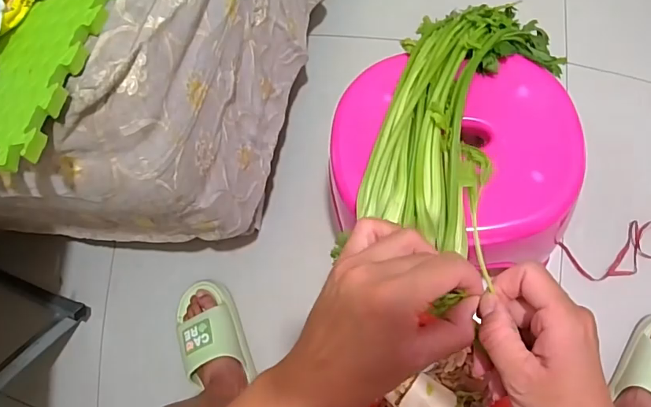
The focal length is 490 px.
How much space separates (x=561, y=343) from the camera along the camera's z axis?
0.722ft

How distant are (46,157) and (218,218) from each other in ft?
0.789

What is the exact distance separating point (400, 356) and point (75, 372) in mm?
851

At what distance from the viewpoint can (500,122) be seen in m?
0.521

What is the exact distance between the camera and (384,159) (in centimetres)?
48.9

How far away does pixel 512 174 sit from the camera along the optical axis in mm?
501

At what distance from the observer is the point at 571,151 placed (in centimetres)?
49.7

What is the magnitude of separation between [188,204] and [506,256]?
0.384 m

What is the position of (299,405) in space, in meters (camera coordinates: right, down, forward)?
(-0.016, 0.101, 0.231)

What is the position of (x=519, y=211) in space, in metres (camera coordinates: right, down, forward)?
(0.208, 0.007, 0.491)

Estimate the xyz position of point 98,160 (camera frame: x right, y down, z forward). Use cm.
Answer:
(-24.0, -5.0, 46.6)

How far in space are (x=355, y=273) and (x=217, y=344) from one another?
1.684 feet

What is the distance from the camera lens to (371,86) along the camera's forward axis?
0.558 metres

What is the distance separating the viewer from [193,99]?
0.504 m

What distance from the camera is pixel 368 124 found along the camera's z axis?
543 mm

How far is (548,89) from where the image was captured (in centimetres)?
51.8
